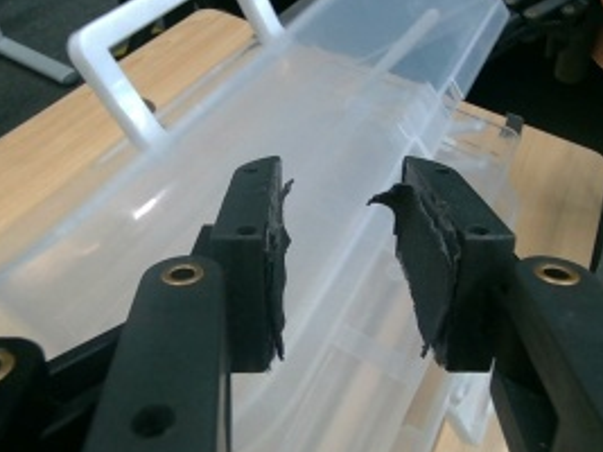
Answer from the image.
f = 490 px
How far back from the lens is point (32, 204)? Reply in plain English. About 47.8 cm from the camera.
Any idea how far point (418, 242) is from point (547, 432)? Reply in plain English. Around 4.3 cm.
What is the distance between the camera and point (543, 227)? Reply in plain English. Maybe 49.9 cm.
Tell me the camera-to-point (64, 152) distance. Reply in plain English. 52.4 cm, roughly.
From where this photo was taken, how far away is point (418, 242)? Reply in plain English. Close to 10.1 cm.
